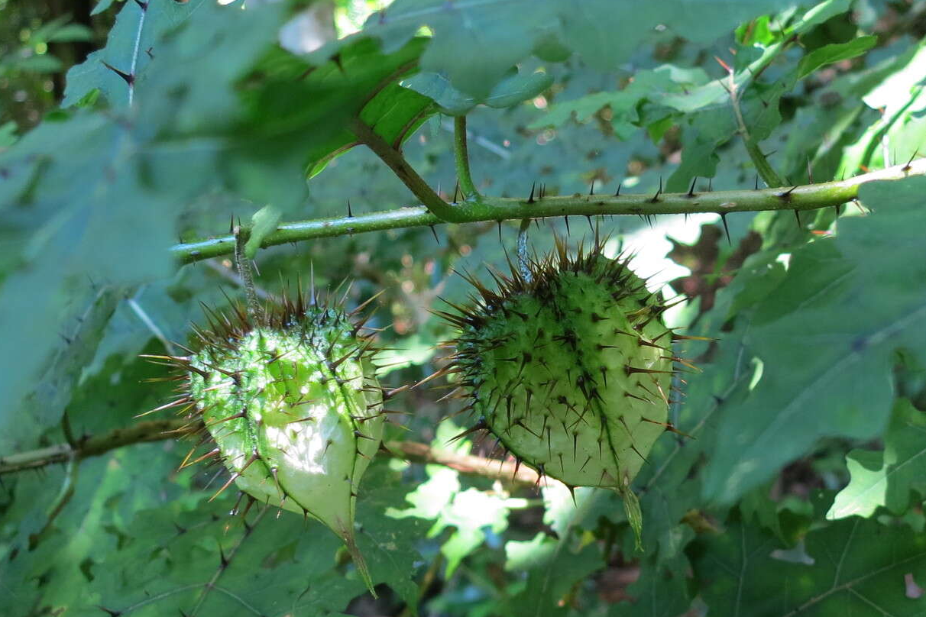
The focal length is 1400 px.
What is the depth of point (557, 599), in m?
0.357
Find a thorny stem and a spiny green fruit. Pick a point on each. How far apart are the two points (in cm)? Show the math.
Thorny stem: at (582, 208), depth ~ 25.3 cm
Spiny green fruit: at (286, 405), depth ~ 26.6 cm
Gap in the image plane ~ 6.7 cm
Depth gap = 26.6 - 25.3 = 1.3 cm
Straight-line distance = sqrt(gap in the image plane**2 + depth gap**2) = sqrt(6.7**2 + 1.3**2) = 6.8 cm
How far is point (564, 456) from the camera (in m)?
0.278
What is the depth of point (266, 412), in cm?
26.6
